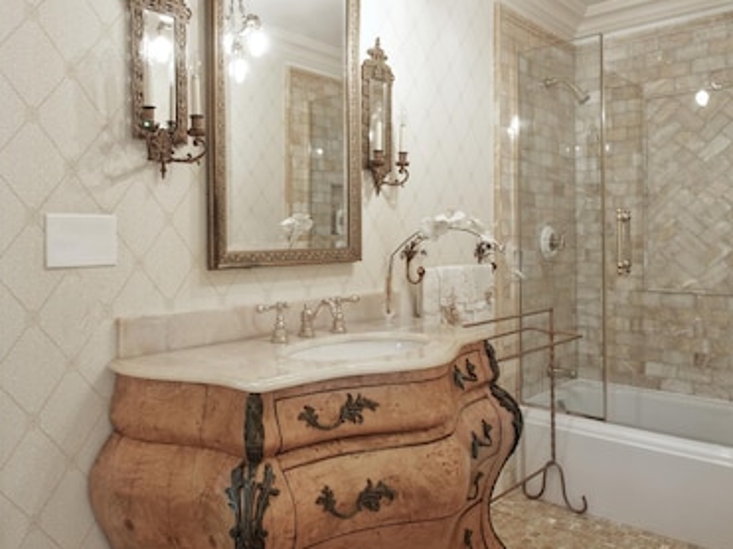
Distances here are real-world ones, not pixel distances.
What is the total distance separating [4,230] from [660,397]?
335 centimetres

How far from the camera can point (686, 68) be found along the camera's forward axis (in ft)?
11.2

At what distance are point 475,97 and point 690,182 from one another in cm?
136

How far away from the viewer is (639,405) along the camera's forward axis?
3.56 meters

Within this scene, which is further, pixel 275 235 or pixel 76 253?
pixel 275 235

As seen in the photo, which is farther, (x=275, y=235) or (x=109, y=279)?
(x=275, y=235)

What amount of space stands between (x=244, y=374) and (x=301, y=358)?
27 cm

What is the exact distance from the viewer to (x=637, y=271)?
12.1ft

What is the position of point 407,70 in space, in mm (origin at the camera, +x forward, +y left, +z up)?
(2582, -165, 856)

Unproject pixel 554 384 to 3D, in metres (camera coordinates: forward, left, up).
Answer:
(3.28, -0.93, -0.55)

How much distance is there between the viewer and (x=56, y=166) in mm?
1417

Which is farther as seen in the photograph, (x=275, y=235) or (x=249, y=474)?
(x=275, y=235)

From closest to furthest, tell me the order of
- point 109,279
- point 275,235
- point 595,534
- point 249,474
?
point 249,474 < point 109,279 < point 275,235 < point 595,534

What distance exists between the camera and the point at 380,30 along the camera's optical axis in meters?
2.43

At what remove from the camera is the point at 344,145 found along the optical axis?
7.35 ft

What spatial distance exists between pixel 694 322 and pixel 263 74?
9.20 ft

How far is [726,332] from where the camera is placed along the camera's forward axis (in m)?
3.48

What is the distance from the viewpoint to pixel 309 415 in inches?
54.1

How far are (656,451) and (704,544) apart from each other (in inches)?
14.3

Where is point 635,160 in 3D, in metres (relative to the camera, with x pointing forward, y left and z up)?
(3.63, -1.49, 0.64)

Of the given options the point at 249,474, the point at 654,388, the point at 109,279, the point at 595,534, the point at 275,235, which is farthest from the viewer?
the point at 654,388

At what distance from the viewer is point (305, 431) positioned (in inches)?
53.5

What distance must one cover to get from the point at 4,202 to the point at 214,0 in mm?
833
